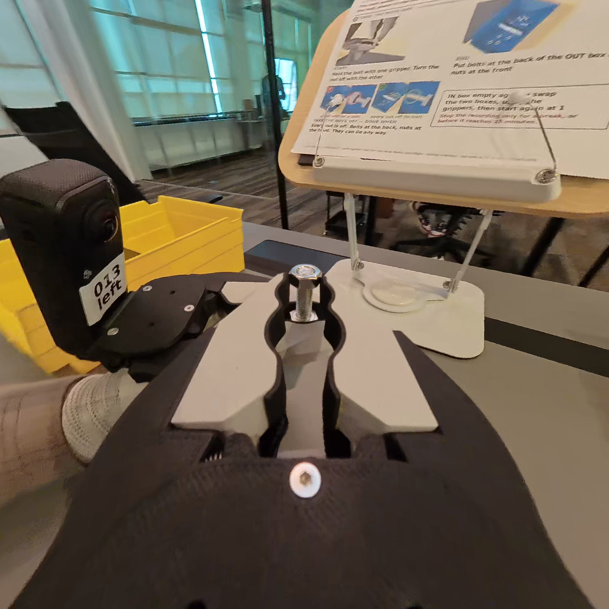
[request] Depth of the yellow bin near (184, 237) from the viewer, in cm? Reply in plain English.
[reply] From where the picture was taken, the yellow bin near (184, 237) is about 32.4 cm away.
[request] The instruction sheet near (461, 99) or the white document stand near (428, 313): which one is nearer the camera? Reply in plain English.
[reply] Between the instruction sheet near (461, 99) and the white document stand near (428, 313), the one more in the foreground is the instruction sheet.
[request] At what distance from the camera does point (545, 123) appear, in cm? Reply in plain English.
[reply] From the viewpoint of this photo, point (545, 123) is 20.8 cm away.
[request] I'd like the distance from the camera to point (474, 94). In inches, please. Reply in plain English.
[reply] Point (474, 94) sits 9.3 in from the camera.
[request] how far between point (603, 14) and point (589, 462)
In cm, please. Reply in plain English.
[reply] Point (589, 462) lies at a distance from point (603, 14) of about 35.4 cm.
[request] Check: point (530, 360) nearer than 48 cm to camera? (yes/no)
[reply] yes
